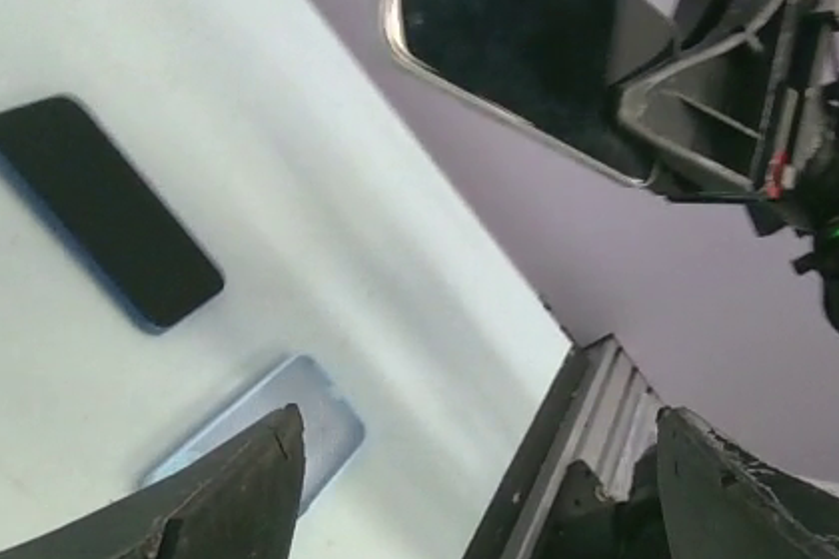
The lateral shift required before the jaws line up with the phone seen at 100,204 is 218 millimetres to the left.
The axial distance from the jaws to the phone seen at 100,204 is 253 millimetres.
